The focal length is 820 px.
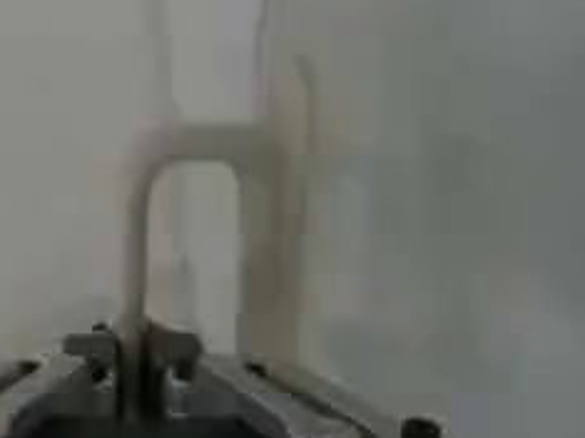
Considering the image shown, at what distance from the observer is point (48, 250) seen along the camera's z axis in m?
0.563

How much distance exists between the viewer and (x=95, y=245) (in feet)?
1.895

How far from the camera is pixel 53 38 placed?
1.722 ft

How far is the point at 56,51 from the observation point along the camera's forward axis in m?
0.526
